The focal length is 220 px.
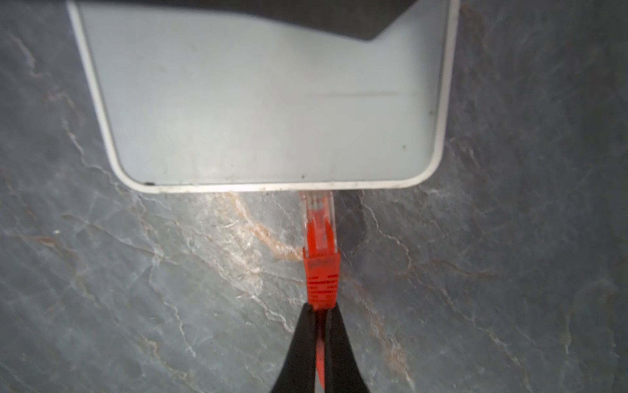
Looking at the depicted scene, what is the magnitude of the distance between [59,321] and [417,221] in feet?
0.62

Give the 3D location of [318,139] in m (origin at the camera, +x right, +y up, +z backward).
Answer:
(0.000, 0.017, -0.081)

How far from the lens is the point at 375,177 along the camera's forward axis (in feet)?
0.29

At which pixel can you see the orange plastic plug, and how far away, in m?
(321, 272), 0.080 m

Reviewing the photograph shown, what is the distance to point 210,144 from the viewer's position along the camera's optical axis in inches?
2.74

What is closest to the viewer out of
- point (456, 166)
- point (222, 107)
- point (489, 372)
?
point (222, 107)

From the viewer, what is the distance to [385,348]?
114 millimetres

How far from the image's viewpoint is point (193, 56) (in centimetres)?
6.2

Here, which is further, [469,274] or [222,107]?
[469,274]

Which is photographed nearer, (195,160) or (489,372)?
(195,160)

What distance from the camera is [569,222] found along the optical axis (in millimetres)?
94

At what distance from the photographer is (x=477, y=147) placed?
0.284 ft

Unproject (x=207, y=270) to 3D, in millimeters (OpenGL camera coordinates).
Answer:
(-53, -36, -105)

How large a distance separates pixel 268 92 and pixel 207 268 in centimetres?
8.3

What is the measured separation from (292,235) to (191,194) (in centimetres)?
4.6

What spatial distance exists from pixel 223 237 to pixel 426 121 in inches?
3.78

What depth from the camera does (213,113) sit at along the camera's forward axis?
6.6cm

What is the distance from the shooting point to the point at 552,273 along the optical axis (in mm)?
100
